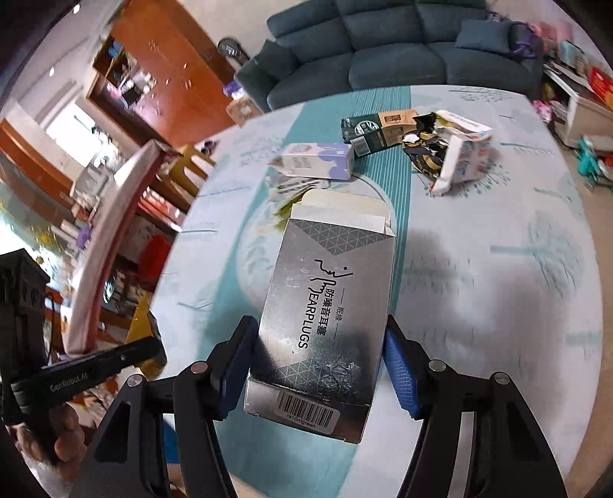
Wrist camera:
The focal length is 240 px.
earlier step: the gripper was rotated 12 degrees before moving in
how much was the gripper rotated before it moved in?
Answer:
it was rotated 12 degrees.
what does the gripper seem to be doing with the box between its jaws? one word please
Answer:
grasping
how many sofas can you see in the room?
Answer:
just one
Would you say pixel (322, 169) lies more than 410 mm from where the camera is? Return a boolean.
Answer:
False
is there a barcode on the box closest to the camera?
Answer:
yes, there's a barcode near its bottom edge.
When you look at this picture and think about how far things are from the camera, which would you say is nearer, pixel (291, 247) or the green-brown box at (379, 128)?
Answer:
pixel (291, 247)
